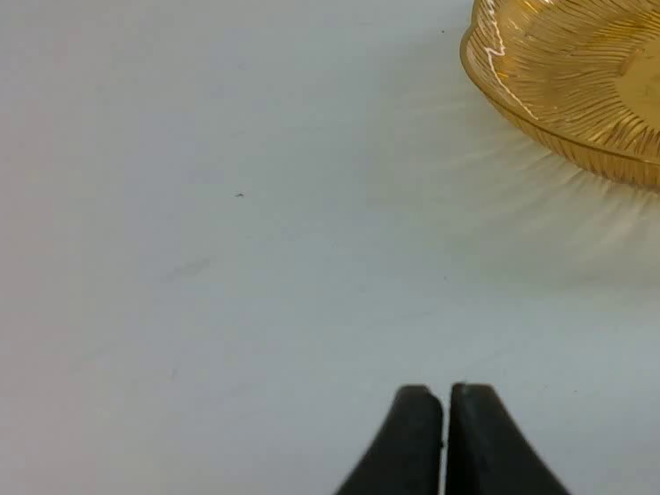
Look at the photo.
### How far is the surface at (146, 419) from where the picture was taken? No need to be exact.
11 inches

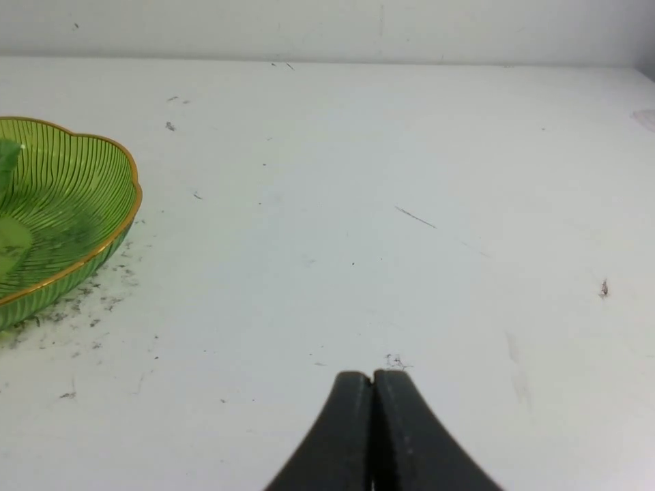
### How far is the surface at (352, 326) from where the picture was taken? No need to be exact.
14 inches

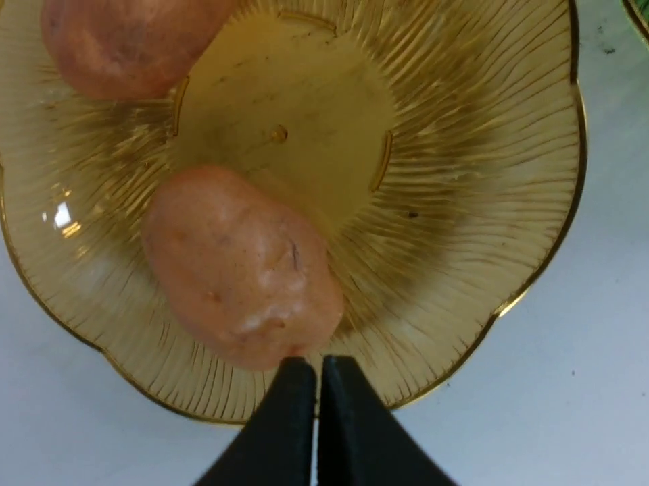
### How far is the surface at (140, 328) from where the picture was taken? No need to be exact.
10 inches

